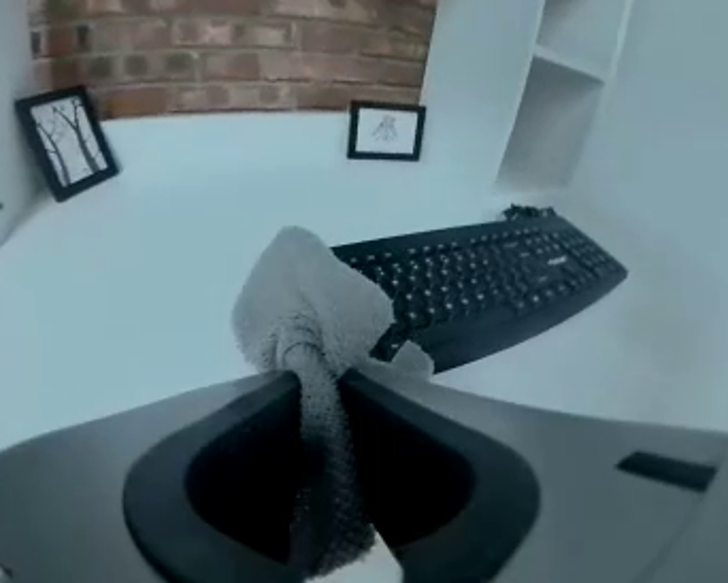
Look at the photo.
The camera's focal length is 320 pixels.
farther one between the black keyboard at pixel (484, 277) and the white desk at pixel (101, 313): the black keyboard
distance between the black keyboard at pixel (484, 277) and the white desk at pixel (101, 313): 37 centimeters
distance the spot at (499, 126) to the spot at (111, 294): 55 centimeters
